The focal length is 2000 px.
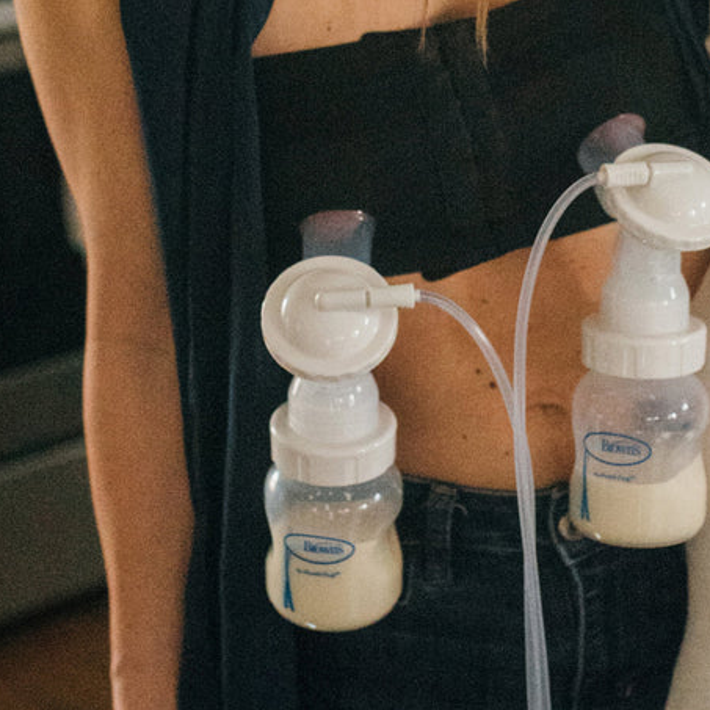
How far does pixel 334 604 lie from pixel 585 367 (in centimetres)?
23

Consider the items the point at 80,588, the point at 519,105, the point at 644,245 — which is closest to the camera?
the point at 644,245

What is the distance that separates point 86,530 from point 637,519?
6.61 ft

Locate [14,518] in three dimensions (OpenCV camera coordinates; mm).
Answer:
(-463, 221, 2789)

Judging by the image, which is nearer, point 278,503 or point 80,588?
point 278,503

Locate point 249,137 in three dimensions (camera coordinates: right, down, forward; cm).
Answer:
(-5, -11, 101)

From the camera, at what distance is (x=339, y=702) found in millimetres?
1096

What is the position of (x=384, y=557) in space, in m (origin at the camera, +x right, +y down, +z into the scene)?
(0.01, 0.10, 0.95)

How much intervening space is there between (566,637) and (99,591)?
195cm

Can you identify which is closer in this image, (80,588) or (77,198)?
(77,198)

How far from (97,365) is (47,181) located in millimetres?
1628

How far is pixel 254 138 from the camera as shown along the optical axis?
39.7 inches

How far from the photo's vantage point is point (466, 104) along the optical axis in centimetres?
105

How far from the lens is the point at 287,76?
1.04 m

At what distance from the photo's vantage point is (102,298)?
1.07 meters

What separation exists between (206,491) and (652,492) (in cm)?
27

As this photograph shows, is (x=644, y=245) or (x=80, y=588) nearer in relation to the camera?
(x=644, y=245)

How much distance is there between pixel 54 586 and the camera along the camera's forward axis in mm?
2877

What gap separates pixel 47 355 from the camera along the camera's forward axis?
9.07 feet

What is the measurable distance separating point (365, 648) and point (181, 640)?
0.35 feet

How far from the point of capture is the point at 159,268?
1065 millimetres

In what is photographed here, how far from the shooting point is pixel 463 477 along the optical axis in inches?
42.3

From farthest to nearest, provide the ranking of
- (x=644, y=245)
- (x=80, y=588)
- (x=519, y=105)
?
(x=80, y=588) → (x=519, y=105) → (x=644, y=245)
